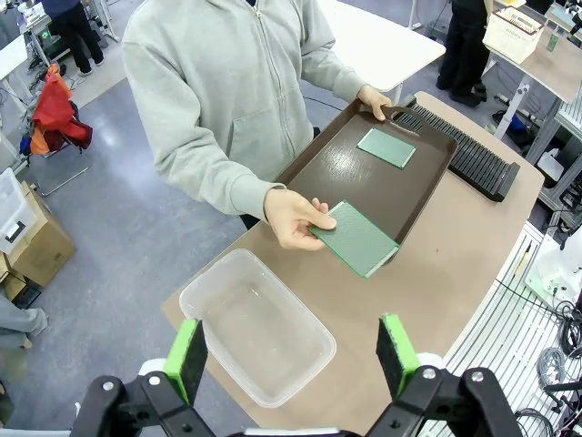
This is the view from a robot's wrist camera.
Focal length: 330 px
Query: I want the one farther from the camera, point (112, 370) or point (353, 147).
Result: Point (112, 370).
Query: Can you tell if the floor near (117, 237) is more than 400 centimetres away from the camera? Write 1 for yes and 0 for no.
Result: 0
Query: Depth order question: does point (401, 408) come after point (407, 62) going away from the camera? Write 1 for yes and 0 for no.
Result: 0
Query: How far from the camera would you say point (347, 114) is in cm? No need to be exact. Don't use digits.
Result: Eighty-four centimetres.
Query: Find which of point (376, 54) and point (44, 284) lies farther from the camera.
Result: Point (44, 284).
